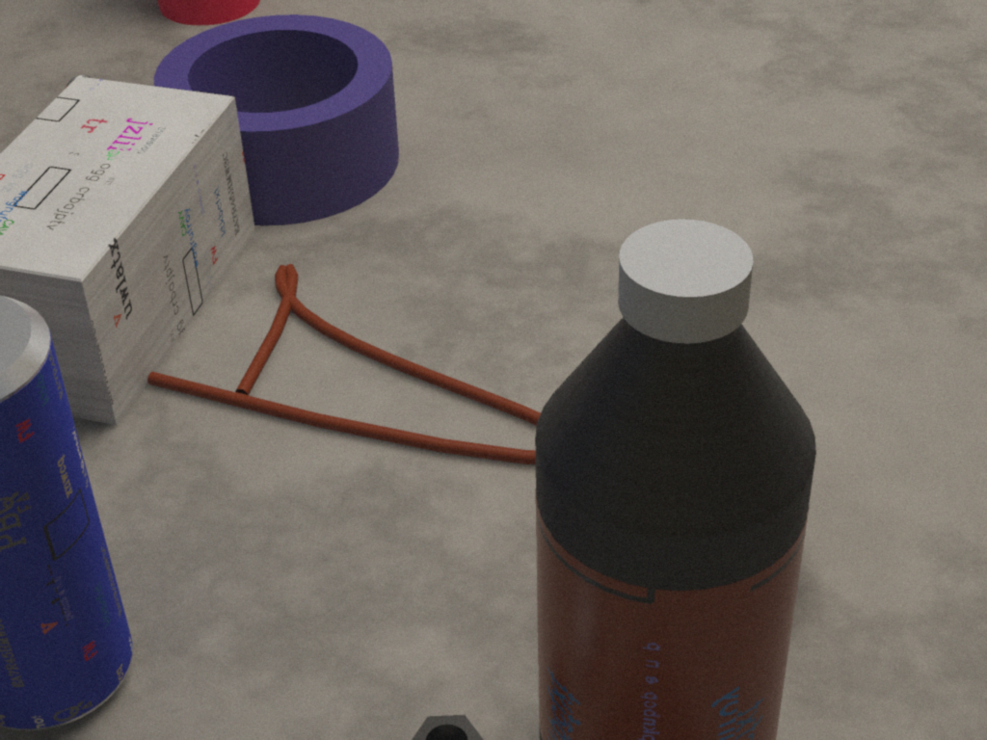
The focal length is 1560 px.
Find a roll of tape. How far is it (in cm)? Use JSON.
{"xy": [308, 142], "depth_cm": 66.3}
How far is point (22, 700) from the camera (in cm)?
46.3
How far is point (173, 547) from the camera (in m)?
0.536
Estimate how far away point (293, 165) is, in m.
0.668
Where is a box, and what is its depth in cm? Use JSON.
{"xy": [121, 227], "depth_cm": 56.6}
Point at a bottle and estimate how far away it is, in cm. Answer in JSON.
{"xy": [670, 509], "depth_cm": 35.8}
